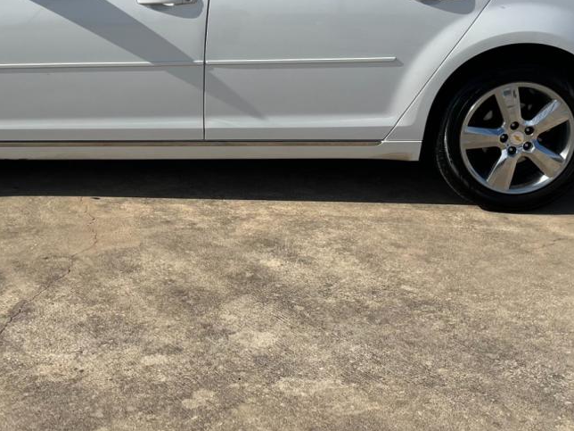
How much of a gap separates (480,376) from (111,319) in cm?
128

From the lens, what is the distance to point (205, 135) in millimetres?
4677

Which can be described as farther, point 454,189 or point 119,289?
point 454,189

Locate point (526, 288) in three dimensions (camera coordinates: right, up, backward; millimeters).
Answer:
(915, -276, -4010)

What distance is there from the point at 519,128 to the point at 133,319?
81.7 inches

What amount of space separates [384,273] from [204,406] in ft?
4.09

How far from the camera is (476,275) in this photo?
4.12 meters

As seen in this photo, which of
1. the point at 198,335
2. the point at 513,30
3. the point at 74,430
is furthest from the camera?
the point at 513,30

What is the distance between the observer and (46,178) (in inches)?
206

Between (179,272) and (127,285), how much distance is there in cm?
23

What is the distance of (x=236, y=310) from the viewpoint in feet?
12.2

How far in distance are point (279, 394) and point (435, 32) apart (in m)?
2.06

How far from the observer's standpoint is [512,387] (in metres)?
3.27

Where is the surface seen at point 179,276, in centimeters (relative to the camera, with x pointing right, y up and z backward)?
(-43, -24, -401)

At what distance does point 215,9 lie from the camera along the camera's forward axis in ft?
14.6

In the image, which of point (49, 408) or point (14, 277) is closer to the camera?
point (49, 408)

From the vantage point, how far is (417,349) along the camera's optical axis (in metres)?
3.48

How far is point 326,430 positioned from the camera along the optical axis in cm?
299

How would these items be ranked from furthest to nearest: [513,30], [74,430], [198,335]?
1. [513,30]
2. [198,335]
3. [74,430]

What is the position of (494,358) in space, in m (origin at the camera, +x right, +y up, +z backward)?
(0.68, -0.46, -3.44)

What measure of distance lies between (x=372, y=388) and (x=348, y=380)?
86 mm

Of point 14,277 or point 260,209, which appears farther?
point 260,209

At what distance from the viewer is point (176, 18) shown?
14.7ft
